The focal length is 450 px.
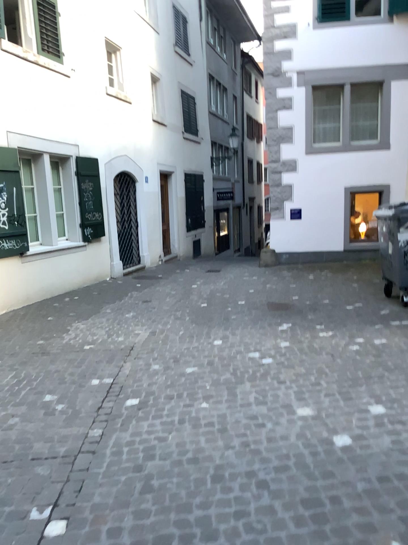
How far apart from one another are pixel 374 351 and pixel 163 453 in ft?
7.23

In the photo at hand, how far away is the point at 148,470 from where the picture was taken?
2.53m

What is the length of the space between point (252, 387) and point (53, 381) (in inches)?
72.0

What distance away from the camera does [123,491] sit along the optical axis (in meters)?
2.35

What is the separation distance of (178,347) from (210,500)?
267cm

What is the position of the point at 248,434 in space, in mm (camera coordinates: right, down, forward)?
(283, 1040, 2799)

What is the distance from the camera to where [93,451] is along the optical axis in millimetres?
2811

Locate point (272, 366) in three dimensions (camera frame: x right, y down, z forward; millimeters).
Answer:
(603, 870, 3943)

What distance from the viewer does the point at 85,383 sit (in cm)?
399

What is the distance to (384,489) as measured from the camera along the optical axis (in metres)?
2.13

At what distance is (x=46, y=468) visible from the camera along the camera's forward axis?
264 cm

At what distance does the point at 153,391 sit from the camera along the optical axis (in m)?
3.68

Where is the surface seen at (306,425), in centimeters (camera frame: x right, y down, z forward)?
(64, 100, 282)

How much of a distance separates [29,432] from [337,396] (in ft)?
7.11

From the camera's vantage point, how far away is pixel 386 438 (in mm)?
2559

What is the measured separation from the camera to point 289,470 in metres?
2.36
